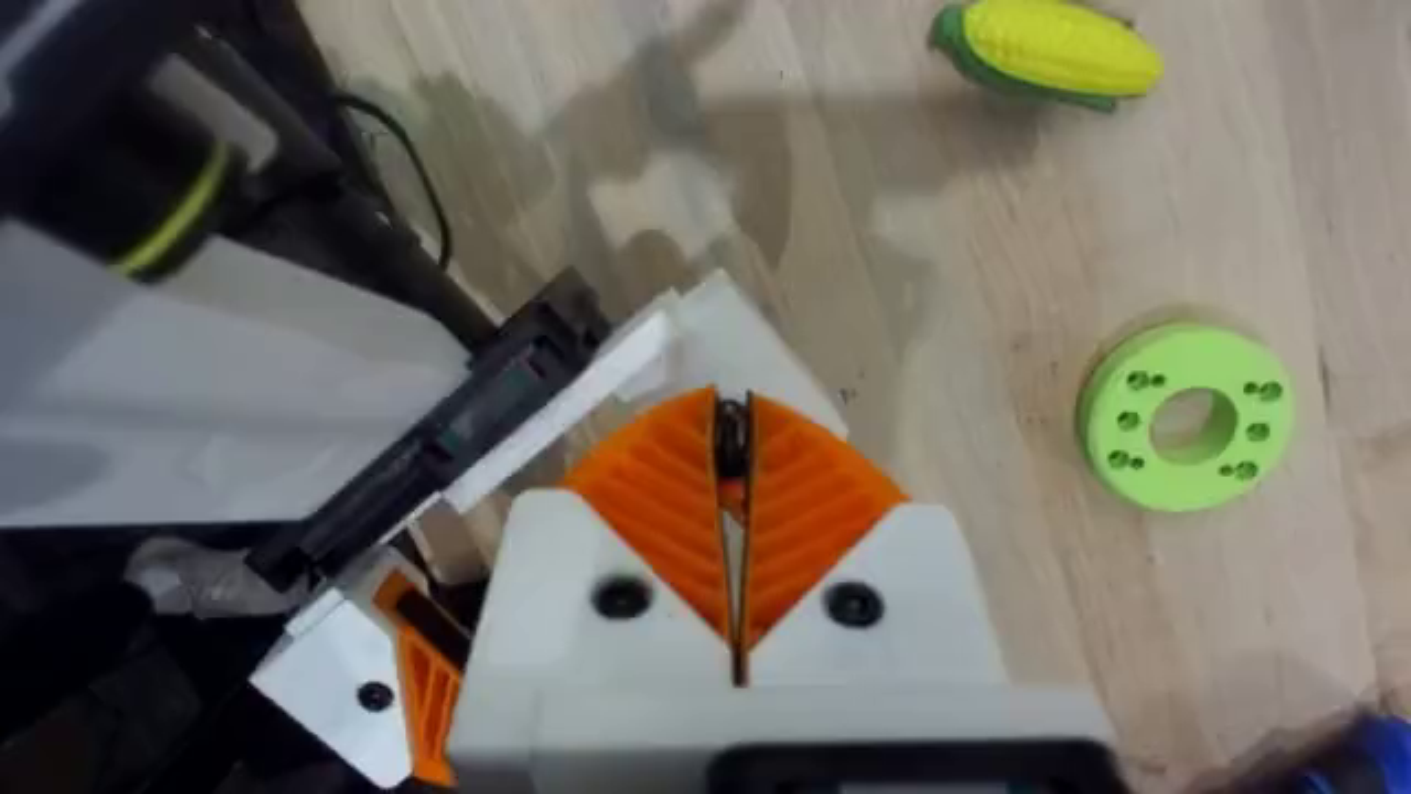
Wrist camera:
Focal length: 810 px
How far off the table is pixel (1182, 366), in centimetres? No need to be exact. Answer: 2 centimeters
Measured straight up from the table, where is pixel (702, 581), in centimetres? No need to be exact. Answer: 27 centimeters
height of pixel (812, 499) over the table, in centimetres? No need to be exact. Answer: 24 centimeters
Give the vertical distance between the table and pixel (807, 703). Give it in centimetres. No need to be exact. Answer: 30 centimeters
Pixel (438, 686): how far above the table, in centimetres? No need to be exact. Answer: 18 centimeters
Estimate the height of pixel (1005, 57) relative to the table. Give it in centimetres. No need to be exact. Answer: 3 centimeters
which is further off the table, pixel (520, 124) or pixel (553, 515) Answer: pixel (553, 515)
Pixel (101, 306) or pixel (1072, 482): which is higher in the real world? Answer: pixel (101, 306)
